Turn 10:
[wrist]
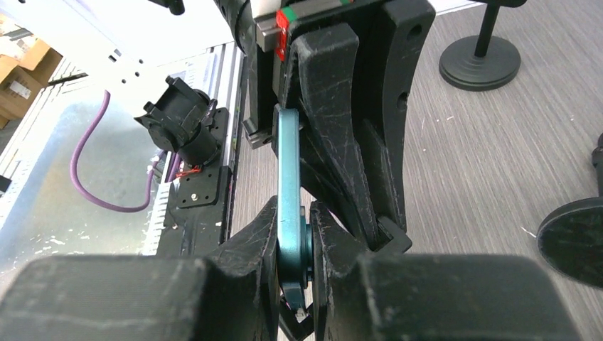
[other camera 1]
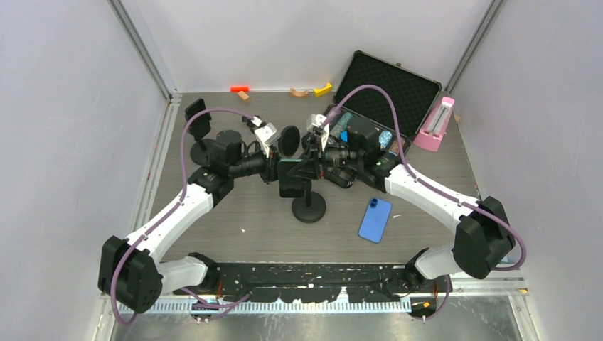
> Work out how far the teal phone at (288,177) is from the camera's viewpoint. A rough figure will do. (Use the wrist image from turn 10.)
~4 inches
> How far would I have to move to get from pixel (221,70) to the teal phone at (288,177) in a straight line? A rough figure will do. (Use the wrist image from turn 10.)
~24 inches
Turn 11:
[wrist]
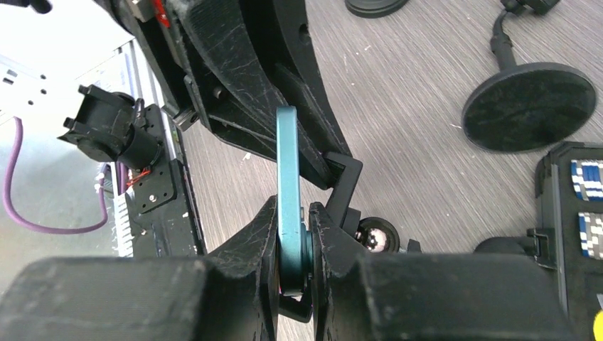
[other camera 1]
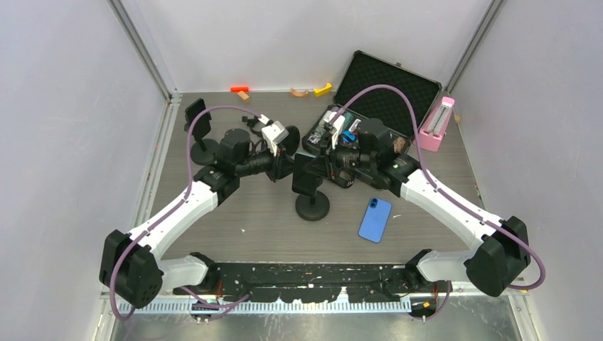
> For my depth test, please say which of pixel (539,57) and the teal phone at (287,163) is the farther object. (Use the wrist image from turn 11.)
Pixel (539,57)
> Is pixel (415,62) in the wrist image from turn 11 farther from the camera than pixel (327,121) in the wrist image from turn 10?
Yes
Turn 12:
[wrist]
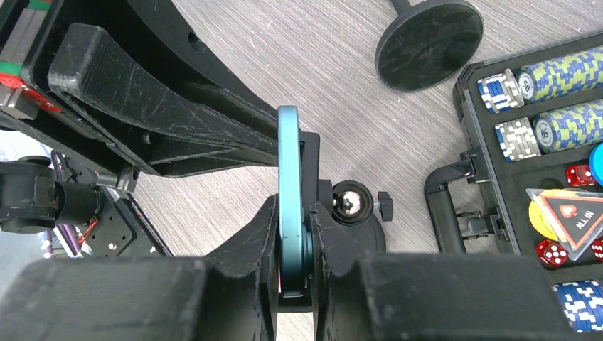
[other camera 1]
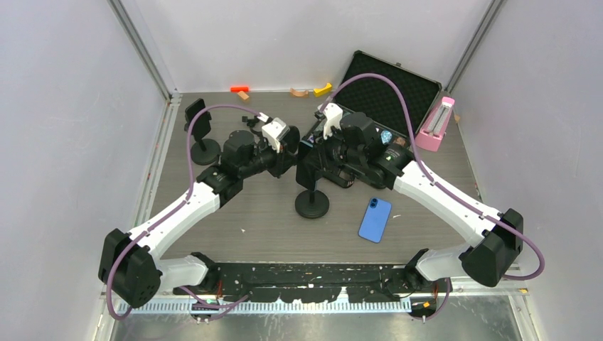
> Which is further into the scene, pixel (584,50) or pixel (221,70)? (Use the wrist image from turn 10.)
Pixel (221,70)
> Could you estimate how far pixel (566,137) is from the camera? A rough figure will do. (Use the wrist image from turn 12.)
~11 inches
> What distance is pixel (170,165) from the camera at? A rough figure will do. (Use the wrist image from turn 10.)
~21 inches
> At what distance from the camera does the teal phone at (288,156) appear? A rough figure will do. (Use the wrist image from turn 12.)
~4 inches
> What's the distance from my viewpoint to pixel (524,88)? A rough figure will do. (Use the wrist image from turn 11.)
~11 inches
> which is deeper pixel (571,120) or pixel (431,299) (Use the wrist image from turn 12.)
Pixel (571,120)
